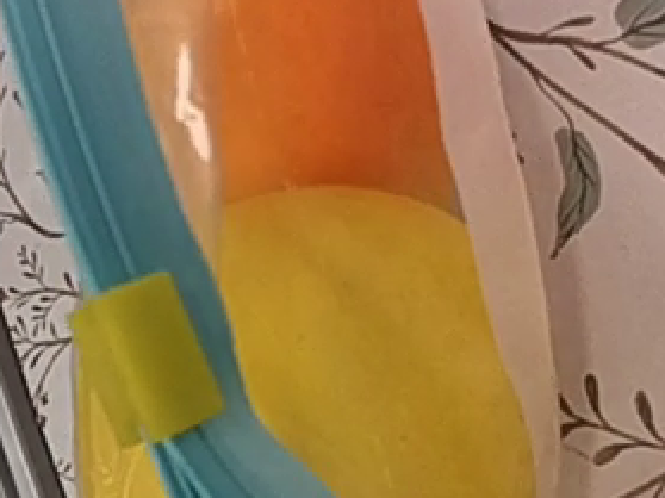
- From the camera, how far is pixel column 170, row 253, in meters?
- approximately 0.074 meters
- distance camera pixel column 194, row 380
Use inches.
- approximately 2.8 inches
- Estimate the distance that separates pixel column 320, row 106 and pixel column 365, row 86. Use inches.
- approximately 0.3 inches
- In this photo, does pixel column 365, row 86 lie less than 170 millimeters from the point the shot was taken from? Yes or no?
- yes
